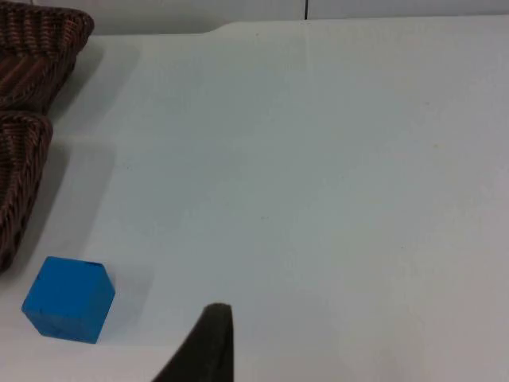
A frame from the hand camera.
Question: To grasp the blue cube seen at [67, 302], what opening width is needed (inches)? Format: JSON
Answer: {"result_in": 2.6}

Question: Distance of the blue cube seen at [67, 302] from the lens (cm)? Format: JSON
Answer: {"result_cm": 38.2}

